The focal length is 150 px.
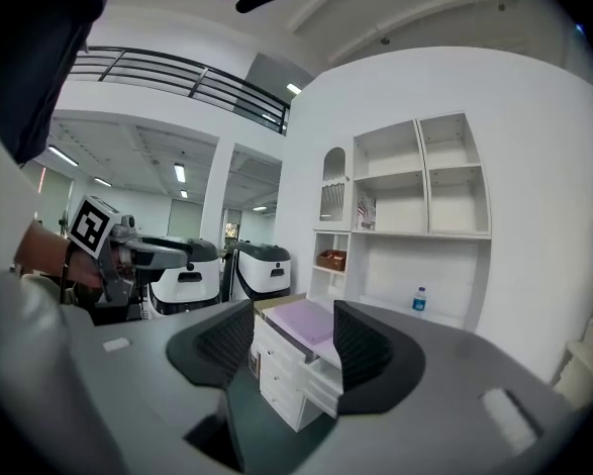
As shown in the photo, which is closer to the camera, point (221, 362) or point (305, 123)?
point (221, 362)

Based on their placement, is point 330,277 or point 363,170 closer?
point 363,170

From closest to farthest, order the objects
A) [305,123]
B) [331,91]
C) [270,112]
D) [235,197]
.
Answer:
[331,91]
[305,123]
[270,112]
[235,197]

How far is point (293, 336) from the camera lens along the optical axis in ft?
2.045

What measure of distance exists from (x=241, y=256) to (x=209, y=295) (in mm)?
455

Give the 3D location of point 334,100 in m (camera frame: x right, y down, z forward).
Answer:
(0.451, -1.587, 1.362)

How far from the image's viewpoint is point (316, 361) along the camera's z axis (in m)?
0.521

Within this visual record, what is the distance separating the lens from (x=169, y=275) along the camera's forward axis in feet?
2.796

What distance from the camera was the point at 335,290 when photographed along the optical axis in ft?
3.861

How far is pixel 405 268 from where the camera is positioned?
0.837m

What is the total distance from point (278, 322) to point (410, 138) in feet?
4.347

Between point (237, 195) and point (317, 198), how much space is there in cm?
375.3

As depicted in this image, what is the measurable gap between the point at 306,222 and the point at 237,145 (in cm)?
140.7

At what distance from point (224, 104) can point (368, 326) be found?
2.878 metres

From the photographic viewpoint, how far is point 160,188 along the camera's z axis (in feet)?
11.123

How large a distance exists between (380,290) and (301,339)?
2.137ft

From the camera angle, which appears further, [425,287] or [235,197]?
[235,197]

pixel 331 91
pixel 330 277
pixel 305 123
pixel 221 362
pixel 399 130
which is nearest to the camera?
pixel 221 362

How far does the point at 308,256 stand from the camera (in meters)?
1.540

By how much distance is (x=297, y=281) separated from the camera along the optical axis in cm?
163.0

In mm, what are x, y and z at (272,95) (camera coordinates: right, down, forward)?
(-431, -2486, 2039)

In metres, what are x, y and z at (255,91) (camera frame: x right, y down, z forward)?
(-0.729, -2.530, 1.949)

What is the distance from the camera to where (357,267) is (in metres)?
0.940
